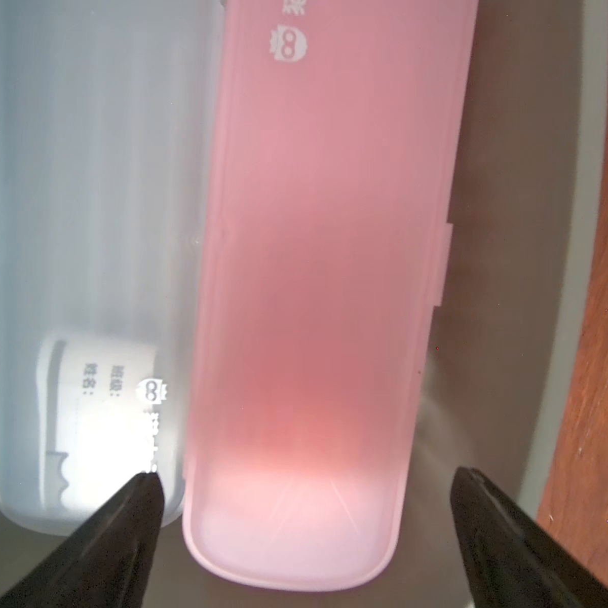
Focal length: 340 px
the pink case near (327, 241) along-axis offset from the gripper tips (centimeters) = 3.8
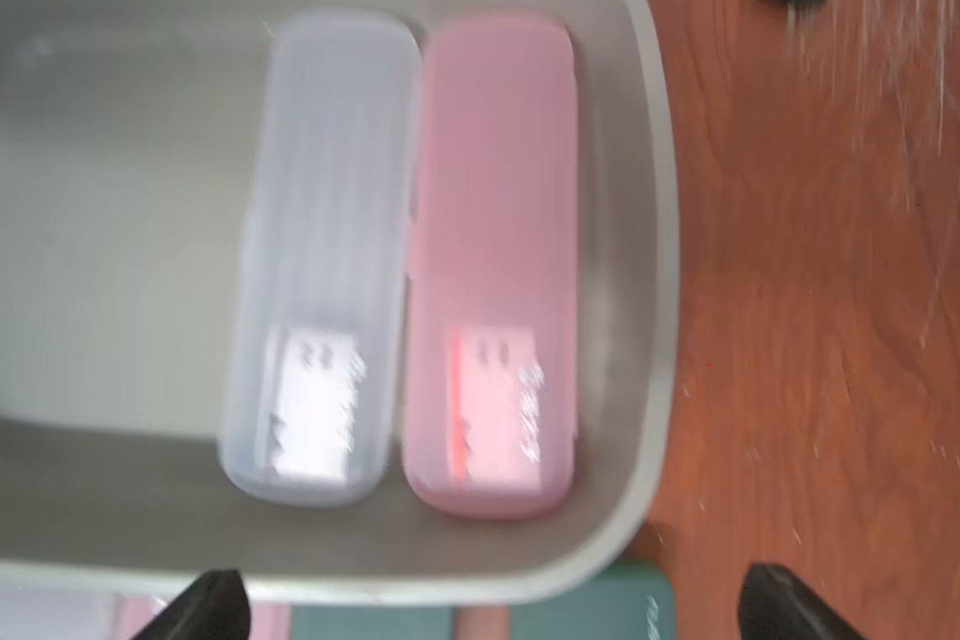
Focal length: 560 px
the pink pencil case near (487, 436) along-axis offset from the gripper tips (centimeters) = 11.8
